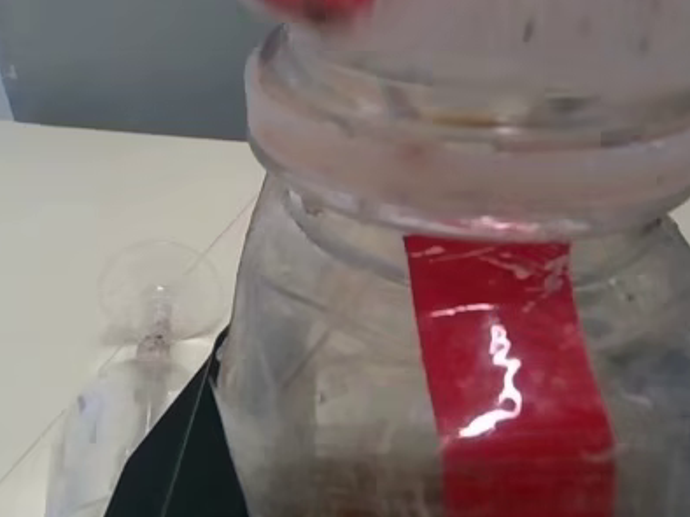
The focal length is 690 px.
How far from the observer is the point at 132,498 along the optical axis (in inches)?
2.55

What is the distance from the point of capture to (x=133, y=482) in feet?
0.218

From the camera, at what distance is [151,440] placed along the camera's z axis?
7.1 cm

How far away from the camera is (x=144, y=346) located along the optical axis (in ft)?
1.231

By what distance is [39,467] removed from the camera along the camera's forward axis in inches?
13.28

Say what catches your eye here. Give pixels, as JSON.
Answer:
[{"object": "wine glass", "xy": [130, 396]}]

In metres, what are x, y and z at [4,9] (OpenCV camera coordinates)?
(-0.387, -0.283, 0.795)

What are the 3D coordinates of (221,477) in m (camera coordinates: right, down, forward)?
(-0.011, 0.020, 0.064)

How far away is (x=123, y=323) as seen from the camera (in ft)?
1.379

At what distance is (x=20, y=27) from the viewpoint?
800mm

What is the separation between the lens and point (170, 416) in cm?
7.2
